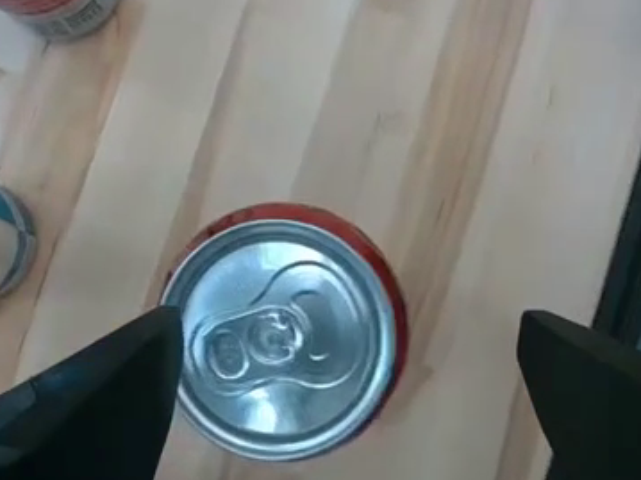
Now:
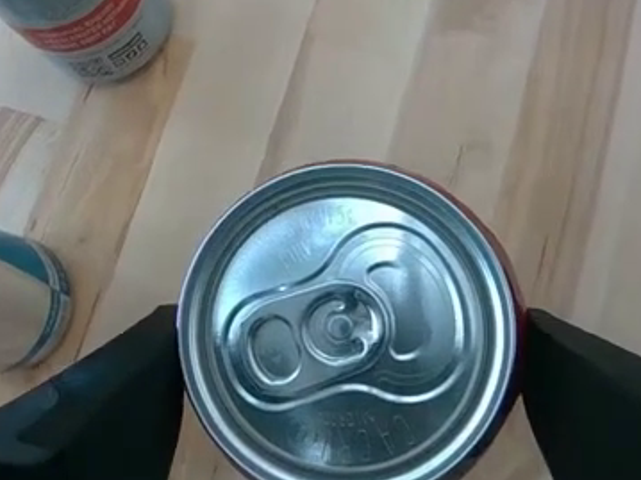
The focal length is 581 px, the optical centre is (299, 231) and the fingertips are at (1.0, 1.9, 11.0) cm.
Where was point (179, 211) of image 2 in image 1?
[131, 163]
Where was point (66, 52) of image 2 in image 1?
[27, 15]
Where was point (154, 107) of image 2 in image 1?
[107, 66]
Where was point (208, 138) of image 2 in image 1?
[157, 99]
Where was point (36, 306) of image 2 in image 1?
[6, 245]
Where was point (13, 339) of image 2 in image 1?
out of view
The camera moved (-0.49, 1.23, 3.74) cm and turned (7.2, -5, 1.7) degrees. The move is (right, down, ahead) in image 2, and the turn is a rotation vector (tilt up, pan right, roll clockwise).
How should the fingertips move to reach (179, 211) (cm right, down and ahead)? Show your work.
Match in image 1: (131, 163)
Lens distortion: small
With the camera's turn undone = (131, 163) rotated by (-7.2, 5, -1.7) degrees = (185, 241)
Disparity in y = 241 - 211 = 30 px
Pixels from centre = 241 - 231 = 10 px
Depth = (focal length × move down - pixels from centre × move ahead) / disparity = (581 × 1.23 - 10 × 3.74) / 30 = (714.63 - 37.4) / 30 = 677.23 / 30 = 22.6 cm
Right of the camera = (x - centre x) × depth / focal length = (179 - 299) × 22.6 / 581 = -4.7 cm
Down from the camera = (y - centre y) × depth / focal length = (211 - 231) × 22.6 / 581 = -0.8 cm
From the fingertips = (right, down, depth) - fingertips = (-4.7, -0.8, 22.6) - (1.0, 1.9, 11.0) = (-5.7, -2.7, 11.6) cm
Is that point where the fingertips would close? no
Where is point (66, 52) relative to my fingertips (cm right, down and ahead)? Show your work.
Match in image 1: (27, 15)
Lens distortion: small
With the camera's turn undone = (27, 15) rotated by (-7.2, 5, -1.7) degrees = (90, 108)
Disparity in y = 108 - 52 = 56 px
Pixels from centre = 108 - 231 = -123 px
Depth = (focal length × move down - pixels from centre × move ahead) / disparity = (581 × 1.23 - (-123) × 3.74) / 56 = (714.63 - (-460.02)) / 56 = 1174.65 / 56 = 21.0 cm
Right of the camera = (x - centre x) × depth / focal length = (66 - 299) × 21.0 / 581 = -8.4 cm
Down from the camera = (y - centre y) × depth / focal length = (52 - 231) × 21.0 / 581 = -6.5 cm
From the fingertips = (right, down, depth) - fingertips = (-8.4, -6.5, 21.0) - (1.0, 1.9, 11.0) = (-9.4, -8.4, 10.0) cm
Is that point where the fingertips would close? no
